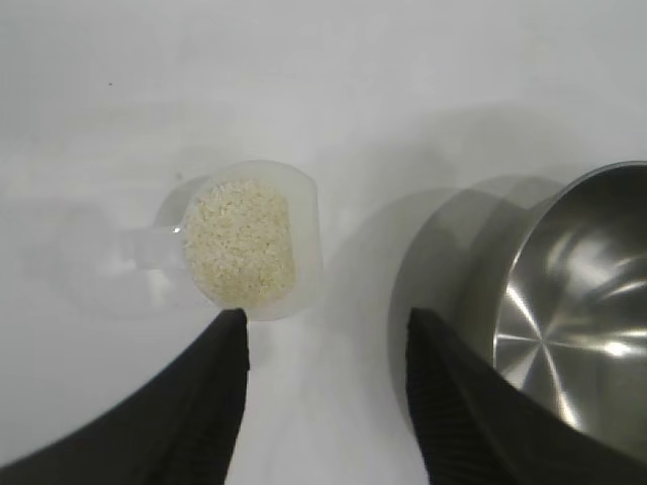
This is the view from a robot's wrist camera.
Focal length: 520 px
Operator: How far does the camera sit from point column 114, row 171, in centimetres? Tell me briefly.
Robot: Along the camera's viewing axis, point column 114, row 171 is 27.6 centimetres out.
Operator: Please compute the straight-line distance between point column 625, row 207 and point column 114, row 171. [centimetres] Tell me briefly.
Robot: Point column 625, row 207 and point column 114, row 171 are 29.3 centimetres apart.
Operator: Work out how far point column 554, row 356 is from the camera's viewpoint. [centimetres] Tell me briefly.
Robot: Seen from the camera, point column 554, row 356 lies at a depth of 34.5 centimetres.
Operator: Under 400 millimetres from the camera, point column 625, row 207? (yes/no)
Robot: Yes
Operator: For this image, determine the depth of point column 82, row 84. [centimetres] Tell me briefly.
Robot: In this image, the depth of point column 82, row 84 is roughly 27.5 centimetres.
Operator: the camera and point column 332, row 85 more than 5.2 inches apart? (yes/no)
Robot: Yes
